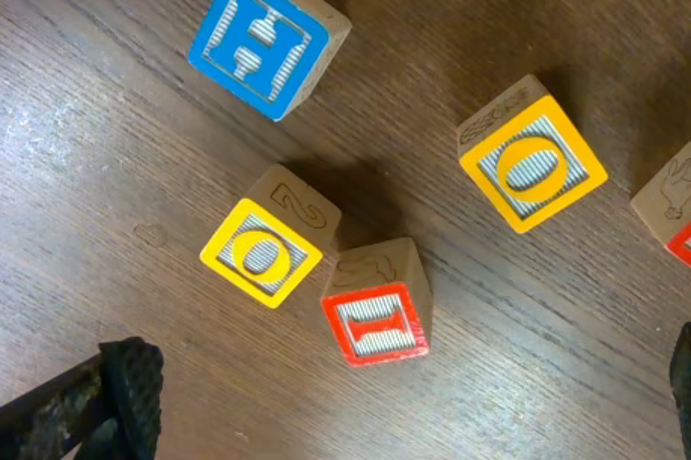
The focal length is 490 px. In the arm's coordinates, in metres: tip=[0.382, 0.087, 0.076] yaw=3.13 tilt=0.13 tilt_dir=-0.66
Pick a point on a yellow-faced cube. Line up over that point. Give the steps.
Yellow-faced cube: at (529, 161)
Spot straight below the gripper: (423, 198)
Offset right in the picture ~ 0.030 m
Offset up in the picture ~ 0.025 m
Picture right, in the arm's axes = (cos(yaw), sin(yaw)) = (cos(3.13), sin(3.13)) = (-1.000, 0.012)
Picture up, in the arm's axes = (-sin(yaw), cos(yaw)) = (-0.012, -1.000)
Move = offset right * picture right + offset up * picture up = 0.030 * (-1.000, 0.012) + 0.025 * (-0.012, -1.000) = (-0.030, -0.025) m
Target = tip + move = (0.382, 0.087) + (-0.030, -0.025) = (0.352, 0.062) m
Length of the move = sqrt((-0.030)**2 + (-0.025)**2) = 0.039 m
Lined up already (within 0.02 m)? 0.039 >= 0.02, so no
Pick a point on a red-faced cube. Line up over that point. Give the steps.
Red-faced cube: at (378, 299)
Spot straight below the gripper: (423, 198)
Offset right in the picture ~ -0.012 m
Offset up in the picture ~ -0.023 m
Picture right, in the arm's axes = (cos(yaw), sin(yaw)) = (cos(3.13), sin(3.13)) = (-1.000, 0.012)
Picture up, in the arm's axes = (-sin(yaw), cos(yaw)) = (-0.012, -1.000)
Move = offset right * picture right + offset up * picture up = -0.012 * (-1.000, 0.012) + (-0.023) * (-0.012, -1.000) = (0.012, 0.023) m
Target = tip + move = (0.382, 0.087) + (0.012, 0.023) = (0.394, 0.110) m
Length of the move = sqrt(0.012**2 + 0.023**2) = 0.026 m
Lined up already (within 0.02 m)? 0.026 >= 0.02, so no
